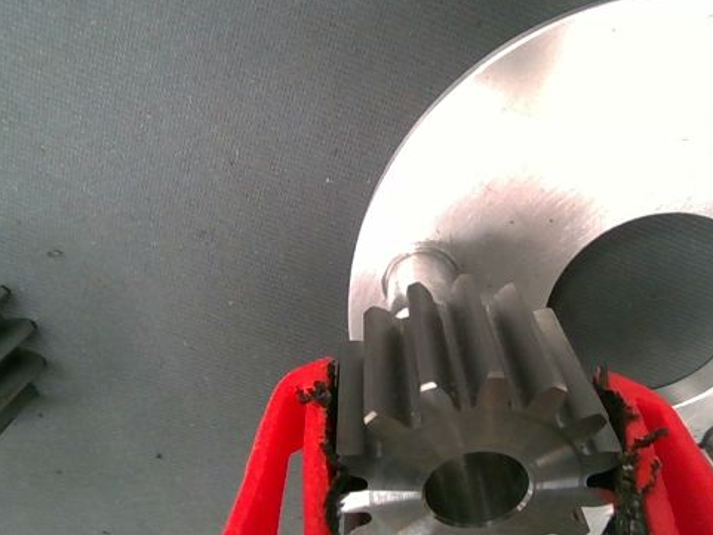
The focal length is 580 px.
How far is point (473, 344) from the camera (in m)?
0.079
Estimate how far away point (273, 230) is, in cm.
13.1
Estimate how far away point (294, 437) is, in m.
0.080
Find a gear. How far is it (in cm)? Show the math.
Pixel: (475, 432)
Edge pixels: (338, 430), (606, 422)
Size in the image = sqrt((606 - 338)**2 + (430 - 422)**2) = 268 px
True size ~ 3.6 cm
Distance = focal length * true size / size in the image = 580 * 3.6 / 268 = 7.8 cm
